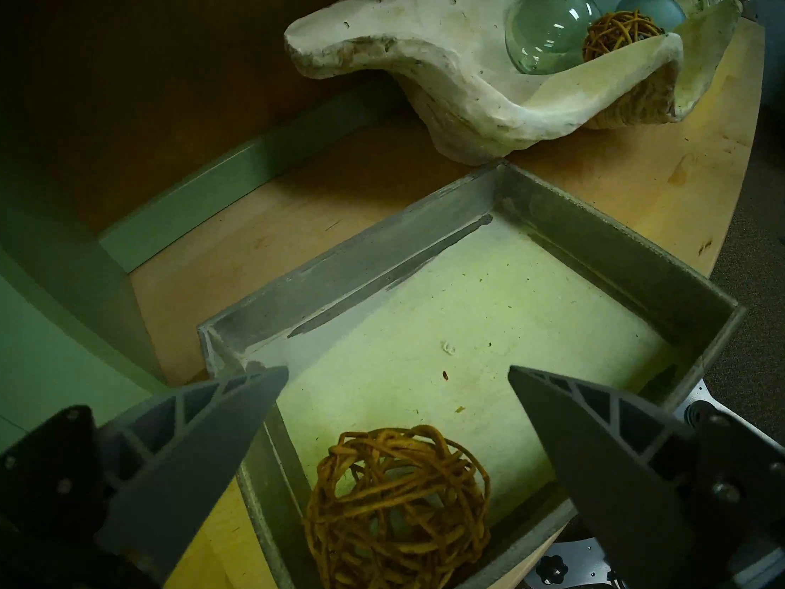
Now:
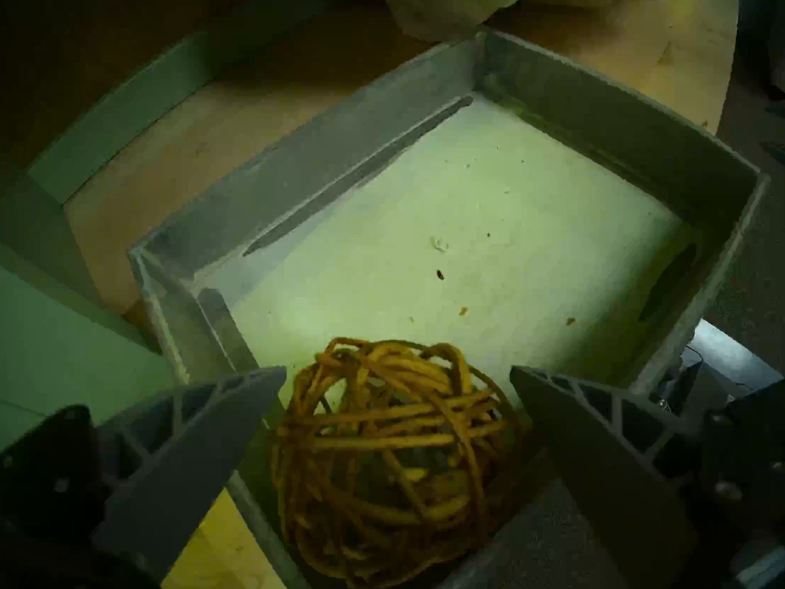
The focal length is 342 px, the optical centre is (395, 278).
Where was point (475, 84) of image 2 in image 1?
[494, 205]
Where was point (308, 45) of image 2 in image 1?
[358, 154]
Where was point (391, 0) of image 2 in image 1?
[429, 126]
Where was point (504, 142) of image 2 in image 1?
[513, 260]
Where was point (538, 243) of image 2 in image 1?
[533, 356]
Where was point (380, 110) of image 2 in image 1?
[410, 228]
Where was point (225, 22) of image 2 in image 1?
[291, 128]
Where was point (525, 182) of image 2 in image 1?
[527, 298]
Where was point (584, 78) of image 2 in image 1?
[582, 214]
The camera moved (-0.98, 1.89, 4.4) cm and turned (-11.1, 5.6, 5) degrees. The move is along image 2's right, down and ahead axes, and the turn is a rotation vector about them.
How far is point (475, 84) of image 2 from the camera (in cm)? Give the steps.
Match in image 1: (494, 205)
Lens distortion: too large to triangulate
Depth: about 25.5 cm
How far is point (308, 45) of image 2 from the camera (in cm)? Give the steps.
Match in image 1: (358, 154)
Lens distortion: too large to triangulate
Depth: about 34.2 cm
